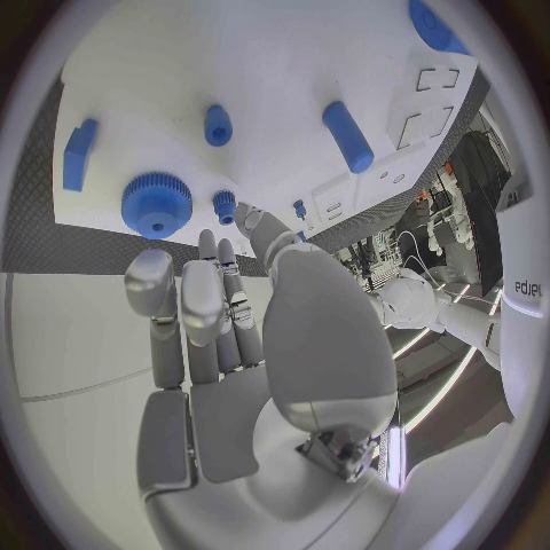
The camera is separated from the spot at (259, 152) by 105mm.
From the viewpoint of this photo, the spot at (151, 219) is 97mm away.
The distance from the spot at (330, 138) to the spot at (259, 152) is 59mm.
